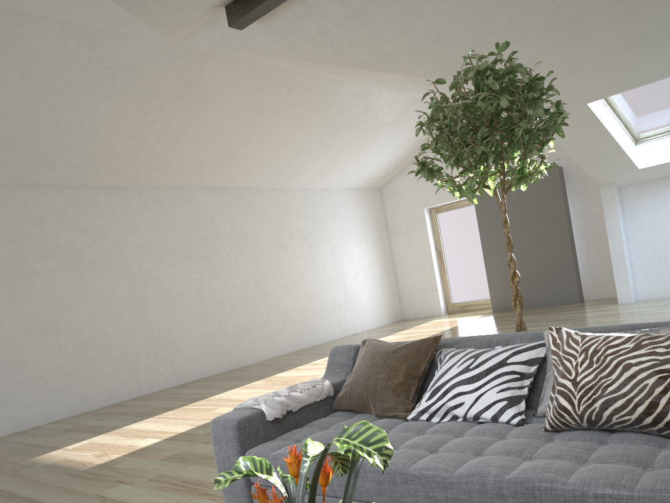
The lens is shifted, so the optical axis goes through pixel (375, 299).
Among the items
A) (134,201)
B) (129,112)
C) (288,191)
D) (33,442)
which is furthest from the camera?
(288,191)

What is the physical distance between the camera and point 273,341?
9.47 meters

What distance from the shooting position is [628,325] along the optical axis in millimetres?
2213

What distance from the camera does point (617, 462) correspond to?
64.0 inches

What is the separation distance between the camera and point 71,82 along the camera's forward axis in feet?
18.8

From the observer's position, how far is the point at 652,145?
7.63m

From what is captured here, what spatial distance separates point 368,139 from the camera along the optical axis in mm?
9792

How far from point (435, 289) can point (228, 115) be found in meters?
5.62

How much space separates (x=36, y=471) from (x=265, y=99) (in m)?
5.03

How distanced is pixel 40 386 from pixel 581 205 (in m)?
8.21

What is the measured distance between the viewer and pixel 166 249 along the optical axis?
8.17 metres

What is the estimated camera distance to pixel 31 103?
574 cm

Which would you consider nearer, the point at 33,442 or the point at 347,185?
the point at 33,442

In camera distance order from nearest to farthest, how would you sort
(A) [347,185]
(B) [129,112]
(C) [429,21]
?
1. (C) [429,21]
2. (B) [129,112]
3. (A) [347,185]

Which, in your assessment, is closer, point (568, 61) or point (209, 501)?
point (209, 501)

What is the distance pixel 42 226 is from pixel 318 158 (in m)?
4.27

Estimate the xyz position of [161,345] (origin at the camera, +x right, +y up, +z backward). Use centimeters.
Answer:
(-293, -63, -795)

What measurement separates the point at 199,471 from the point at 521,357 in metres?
2.37

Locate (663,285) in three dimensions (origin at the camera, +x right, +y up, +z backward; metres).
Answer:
(4.05, 0.19, -8.16)

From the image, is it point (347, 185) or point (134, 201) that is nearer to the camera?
point (134, 201)

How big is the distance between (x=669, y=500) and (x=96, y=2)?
4.36 meters

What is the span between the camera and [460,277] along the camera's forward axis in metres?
11.4

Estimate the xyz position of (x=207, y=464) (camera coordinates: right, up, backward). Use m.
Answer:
(-1.11, -1.09, -3.85)
